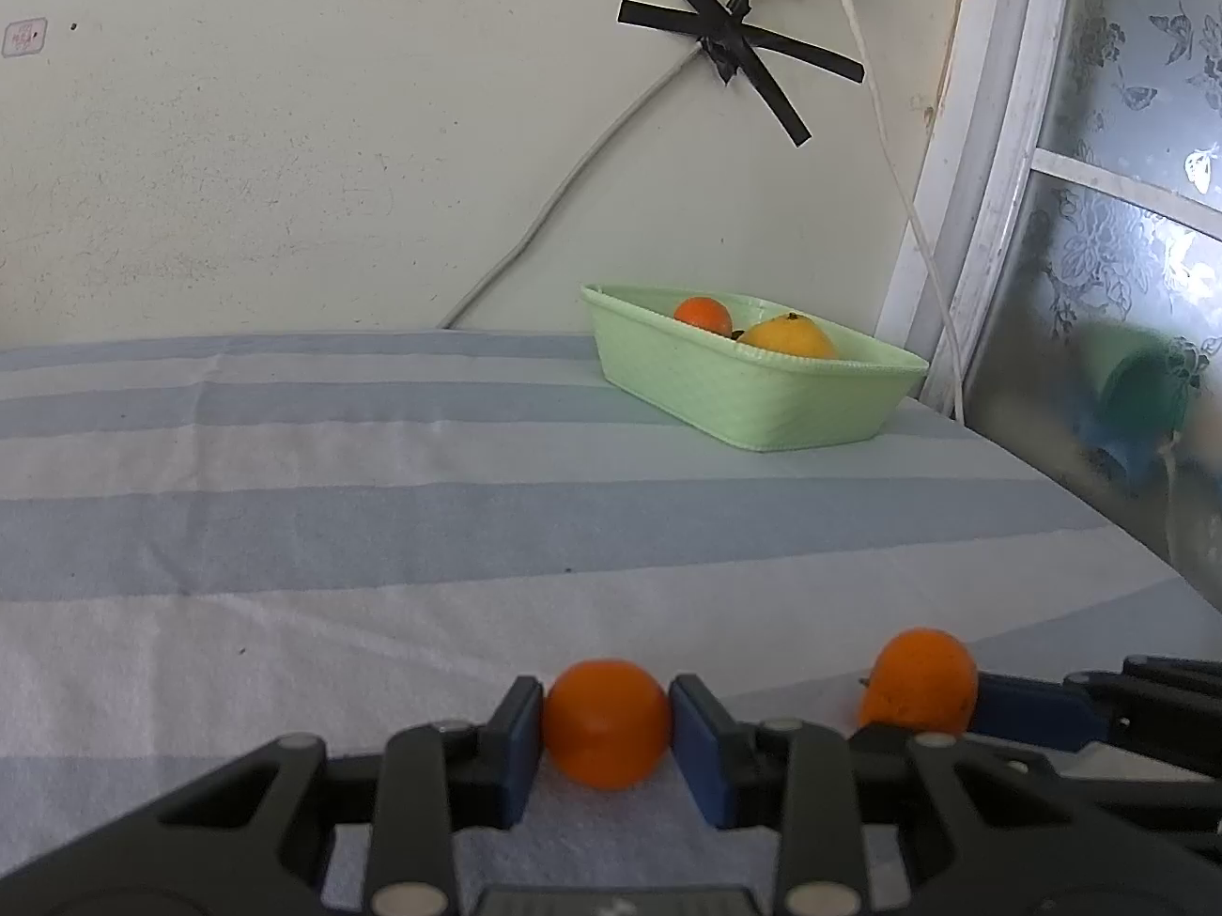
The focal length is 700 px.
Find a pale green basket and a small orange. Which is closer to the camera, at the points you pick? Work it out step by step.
Pale green basket: at (747, 395), depth ≈ 32.7 cm
Small orange: at (606, 718), depth ≈ 13.6 cm
Comparison: 13.6 < 32.7
Closer: small orange
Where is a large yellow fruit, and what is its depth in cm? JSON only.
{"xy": [798, 336], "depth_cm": 35.7}
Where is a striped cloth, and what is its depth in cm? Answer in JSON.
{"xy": [120, 566], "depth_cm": 17.8}
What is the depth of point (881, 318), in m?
0.647
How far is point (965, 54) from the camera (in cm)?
48.4
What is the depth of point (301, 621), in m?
0.179
